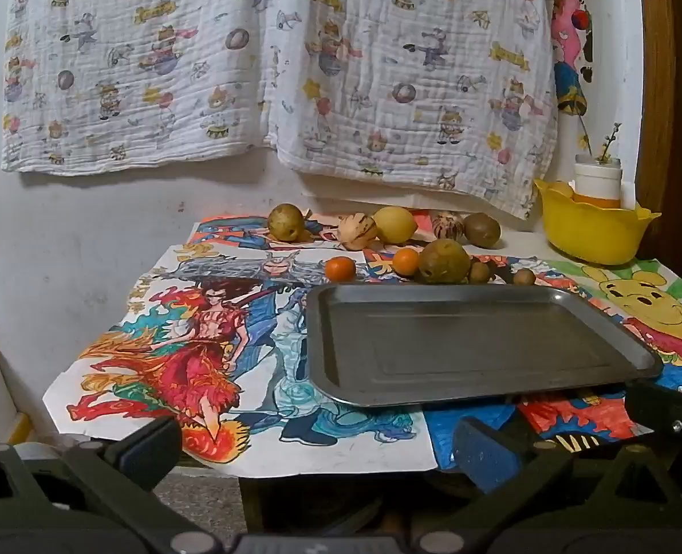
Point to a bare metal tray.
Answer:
(474, 372)

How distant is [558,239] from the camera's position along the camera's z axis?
0.606 metres

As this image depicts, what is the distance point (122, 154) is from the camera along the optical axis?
617 mm

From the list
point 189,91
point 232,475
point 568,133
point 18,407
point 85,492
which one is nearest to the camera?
point 85,492

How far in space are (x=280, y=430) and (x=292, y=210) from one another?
393 mm

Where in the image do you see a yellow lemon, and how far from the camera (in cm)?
(395, 224), 59.4 cm

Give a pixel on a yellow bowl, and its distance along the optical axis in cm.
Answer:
(591, 229), 54.3 cm

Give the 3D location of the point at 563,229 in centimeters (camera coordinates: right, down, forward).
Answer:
(34.2, -7.9, 58.8)

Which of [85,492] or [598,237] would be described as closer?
[85,492]

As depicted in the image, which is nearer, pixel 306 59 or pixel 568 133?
pixel 306 59

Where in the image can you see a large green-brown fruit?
(444, 262)

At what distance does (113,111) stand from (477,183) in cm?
60.8

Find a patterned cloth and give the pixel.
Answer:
[279,46]

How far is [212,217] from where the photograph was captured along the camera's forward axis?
671 mm

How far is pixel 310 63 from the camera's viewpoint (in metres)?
0.547

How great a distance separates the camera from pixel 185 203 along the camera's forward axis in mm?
671

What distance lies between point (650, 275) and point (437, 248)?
0.399 meters

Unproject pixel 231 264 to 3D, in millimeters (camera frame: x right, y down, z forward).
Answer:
(-130, -16, 491)

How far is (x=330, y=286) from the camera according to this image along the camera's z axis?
0.427 metres

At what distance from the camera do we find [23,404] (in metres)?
0.807

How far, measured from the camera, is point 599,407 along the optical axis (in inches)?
10.44

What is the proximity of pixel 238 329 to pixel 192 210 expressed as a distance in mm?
385

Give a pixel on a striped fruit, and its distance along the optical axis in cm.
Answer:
(358, 230), 54.9 cm
